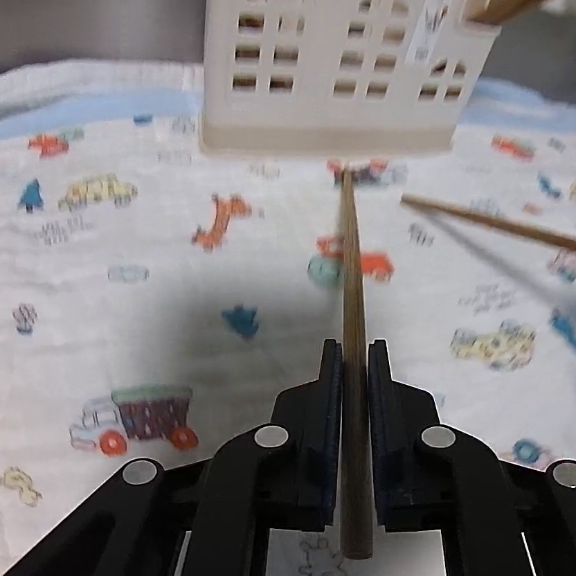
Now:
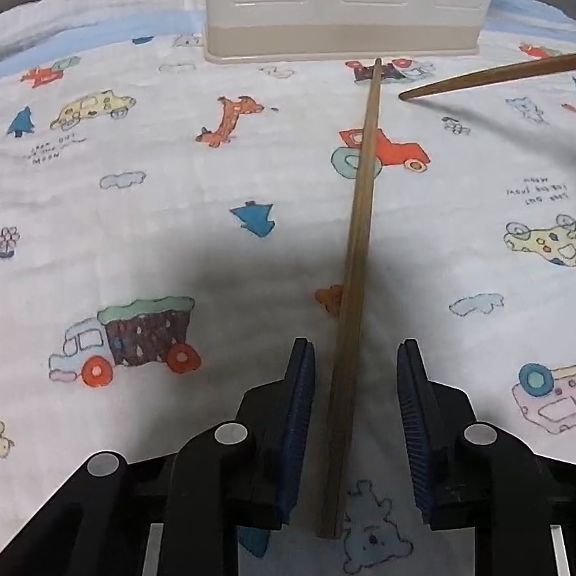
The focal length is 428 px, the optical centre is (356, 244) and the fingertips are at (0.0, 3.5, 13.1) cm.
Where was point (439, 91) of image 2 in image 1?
[409, 200]
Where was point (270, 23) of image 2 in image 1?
[261, 124]
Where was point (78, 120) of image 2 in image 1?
[84, 203]
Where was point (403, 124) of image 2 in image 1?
[374, 233]
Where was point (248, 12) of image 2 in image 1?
[242, 113]
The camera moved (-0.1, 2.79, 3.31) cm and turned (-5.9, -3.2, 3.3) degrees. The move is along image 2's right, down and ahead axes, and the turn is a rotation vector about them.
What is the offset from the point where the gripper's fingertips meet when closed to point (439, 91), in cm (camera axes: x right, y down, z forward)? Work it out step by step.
Same point in image 1: (409, 200)
Lens distortion: too large to triangulate
Depth by eye ~ 20.6 cm
Right of the camera ~ 4.2 cm
Down from the camera ~ -7.8 cm
From the fingertips = (right, down, depth) - fingertips = (4.2, -7.8, 20.6) - (0.0, 3.5, 13.1) = (4.2, -11.3, 7.5) cm
Between the fingers? no
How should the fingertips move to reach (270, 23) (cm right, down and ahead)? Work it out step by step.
Same point in image 1: (261, 124)
Lens distortion: too large to triangulate
Depth by eye ~ 21.7 cm
Right of the camera ~ -4.9 cm
Down from the camera ~ -12.6 cm
From the fingertips = (right, down, depth) - fingertips = (-4.9, -12.6, 21.7) - (0.0, 3.5, 13.1) = (-4.9, -16.1, 8.6) cm
Between the fingers? no
